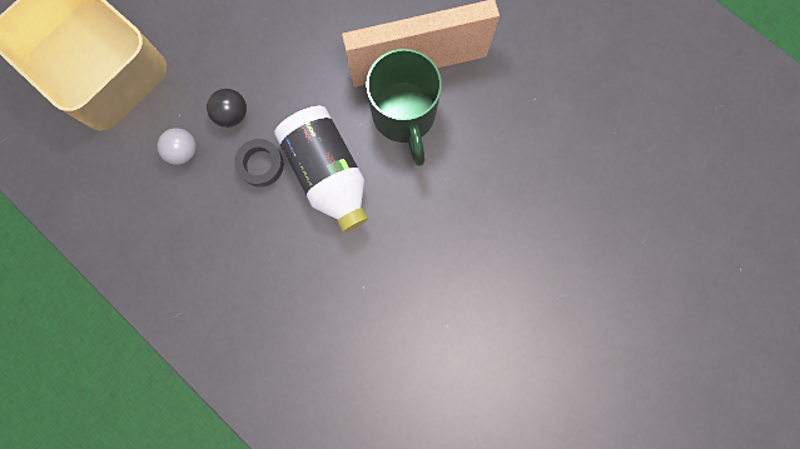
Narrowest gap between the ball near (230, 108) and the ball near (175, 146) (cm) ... 2.7 cm
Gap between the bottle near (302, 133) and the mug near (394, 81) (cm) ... 4.0 cm
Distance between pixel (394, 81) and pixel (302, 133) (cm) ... 13.2 cm
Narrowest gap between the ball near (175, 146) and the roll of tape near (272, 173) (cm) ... 4.5 cm
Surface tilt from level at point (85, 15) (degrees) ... 0°
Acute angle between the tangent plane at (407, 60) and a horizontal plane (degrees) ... 90°
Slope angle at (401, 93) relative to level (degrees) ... 0°
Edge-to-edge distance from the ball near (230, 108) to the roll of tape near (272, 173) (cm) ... 2.4 cm
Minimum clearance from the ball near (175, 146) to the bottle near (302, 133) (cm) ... 9.0 cm
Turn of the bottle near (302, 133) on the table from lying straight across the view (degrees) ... 62°
